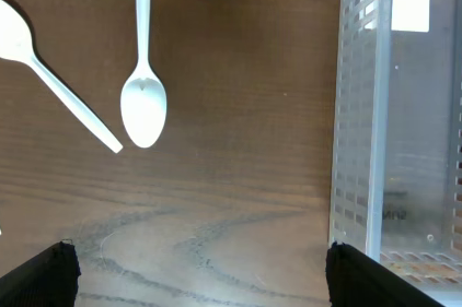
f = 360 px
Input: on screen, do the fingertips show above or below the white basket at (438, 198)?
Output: The fingertips appear below the white basket at (438, 198) in the photo.
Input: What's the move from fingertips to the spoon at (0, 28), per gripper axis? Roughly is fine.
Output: About 16 centimeters left, 3 centimeters up and 22 centimeters forward.
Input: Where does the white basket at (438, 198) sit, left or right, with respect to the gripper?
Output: Right.
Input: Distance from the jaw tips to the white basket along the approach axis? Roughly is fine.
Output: I'd say 18 centimeters.
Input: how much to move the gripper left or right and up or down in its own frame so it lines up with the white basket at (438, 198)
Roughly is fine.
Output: The in-plane displacement from the gripper axis to the white basket at (438, 198) amounts to 21 centimeters right and 11 centimeters down.
